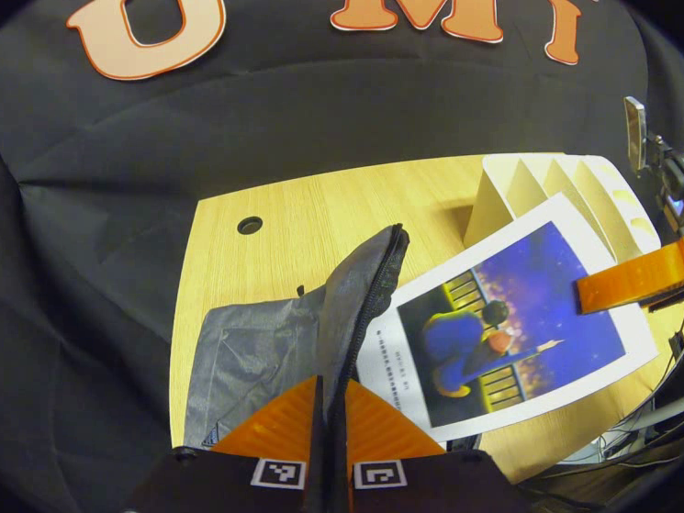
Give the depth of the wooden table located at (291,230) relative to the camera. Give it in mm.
584 millimeters

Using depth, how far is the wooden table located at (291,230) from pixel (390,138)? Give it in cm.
33.8 centimeters

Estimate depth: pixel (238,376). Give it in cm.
33.5 centimeters

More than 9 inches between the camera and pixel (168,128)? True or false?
True

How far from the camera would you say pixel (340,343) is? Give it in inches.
5.0 inches

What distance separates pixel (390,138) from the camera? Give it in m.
0.629 meters

